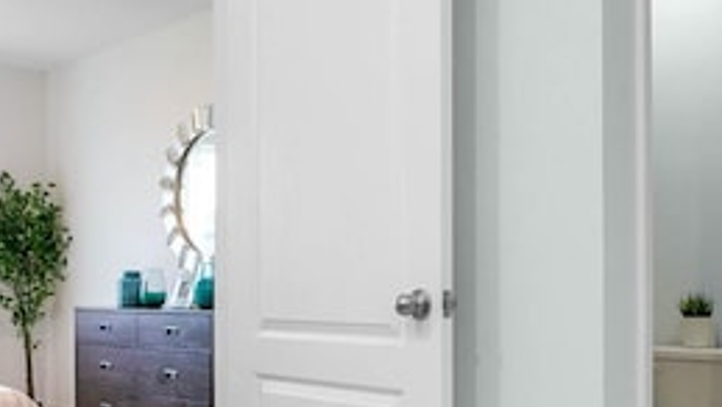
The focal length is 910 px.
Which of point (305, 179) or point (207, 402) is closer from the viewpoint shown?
point (305, 179)

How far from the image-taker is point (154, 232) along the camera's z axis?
5742mm

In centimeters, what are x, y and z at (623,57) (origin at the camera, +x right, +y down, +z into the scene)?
(52, -29, 180)

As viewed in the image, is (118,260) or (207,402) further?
(118,260)

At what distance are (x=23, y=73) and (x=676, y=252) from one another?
4995 millimetres

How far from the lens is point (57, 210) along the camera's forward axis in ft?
21.3

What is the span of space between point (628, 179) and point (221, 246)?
1103 mm

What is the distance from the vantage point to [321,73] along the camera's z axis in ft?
6.90

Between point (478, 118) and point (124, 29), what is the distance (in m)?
4.26

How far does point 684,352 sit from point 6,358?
195 inches

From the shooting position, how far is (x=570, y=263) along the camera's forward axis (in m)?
1.76

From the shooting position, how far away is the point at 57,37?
19.6 feet

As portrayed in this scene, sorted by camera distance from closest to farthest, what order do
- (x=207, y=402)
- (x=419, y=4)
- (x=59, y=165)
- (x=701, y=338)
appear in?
(x=419, y=4) → (x=701, y=338) → (x=207, y=402) → (x=59, y=165)

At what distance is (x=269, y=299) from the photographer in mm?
2200

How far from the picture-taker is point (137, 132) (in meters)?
5.92

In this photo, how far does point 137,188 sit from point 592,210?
457cm

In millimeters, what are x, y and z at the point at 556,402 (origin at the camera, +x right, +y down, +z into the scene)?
(391, 399, 1766)

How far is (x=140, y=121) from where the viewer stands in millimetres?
5896

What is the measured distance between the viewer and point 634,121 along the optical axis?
183 centimetres

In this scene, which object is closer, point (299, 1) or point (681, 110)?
point (299, 1)

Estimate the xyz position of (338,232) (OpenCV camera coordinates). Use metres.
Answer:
(-0.05, 0.07, 2.02)

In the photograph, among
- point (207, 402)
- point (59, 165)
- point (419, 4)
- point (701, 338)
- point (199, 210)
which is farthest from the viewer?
point (59, 165)

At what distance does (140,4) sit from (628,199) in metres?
4.03
